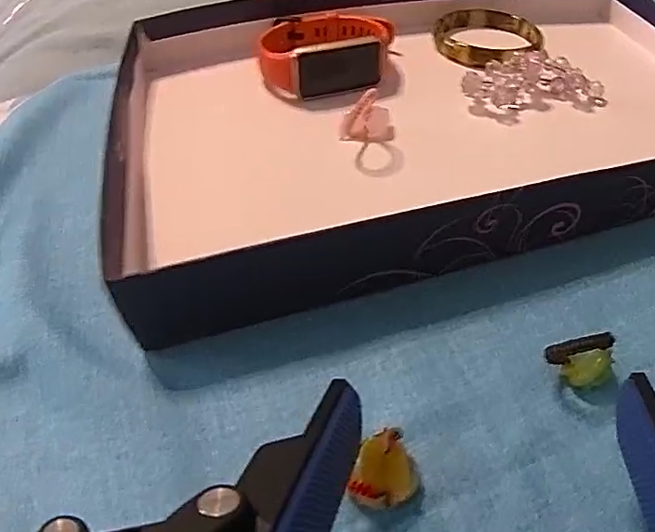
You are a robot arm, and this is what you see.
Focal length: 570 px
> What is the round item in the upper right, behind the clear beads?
A gold-coloured bangle
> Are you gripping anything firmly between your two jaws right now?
No, the jaws are open
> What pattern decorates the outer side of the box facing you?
Curling swirls
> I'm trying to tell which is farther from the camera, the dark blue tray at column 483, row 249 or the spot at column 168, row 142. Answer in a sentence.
The spot at column 168, row 142 is more distant.
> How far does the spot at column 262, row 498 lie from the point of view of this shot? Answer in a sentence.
Its depth is about 8.5 centimetres.
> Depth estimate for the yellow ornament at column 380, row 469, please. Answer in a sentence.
That's 13.0 centimetres.
